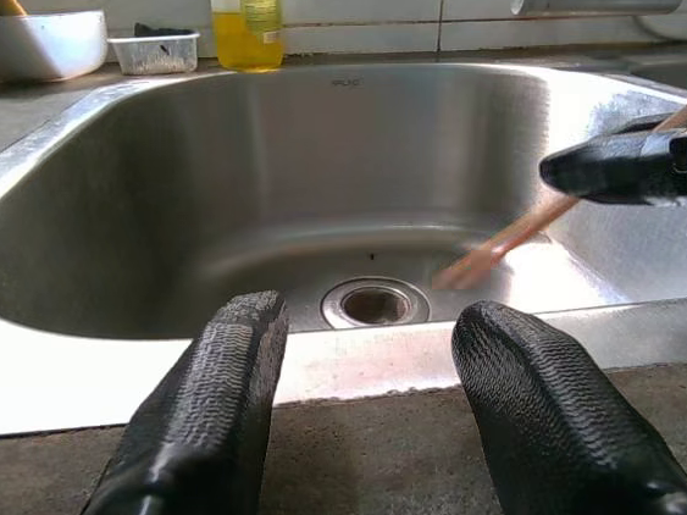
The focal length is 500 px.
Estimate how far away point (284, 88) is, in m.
0.498
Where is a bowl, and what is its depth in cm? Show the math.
Pixel: (50, 46)
Opposite edges: (24, 16), (27, 81)
Apparent span = sqrt((27 - 24)**2 + (81 - 16)**2) = 65 px
True span ~ 5.3 cm
Distance from the camera = focal length * true span / apparent span = 500 * 5.3 / 65 = 40.8 cm
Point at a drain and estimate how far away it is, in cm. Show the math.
Pixel: (363, 300)
Opposite edges: (322, 305), (424, 298)
Apparent span = sqrt((424 - 322)**2 + (305 - 298)**2) = 102 px
True span ~ 10.2 cm
Distance from the camera = focal length * true span / apparent span = 500 * 10.2 / 102 = 50.0 cm
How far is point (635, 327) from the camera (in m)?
0.119
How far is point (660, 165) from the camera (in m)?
0.179
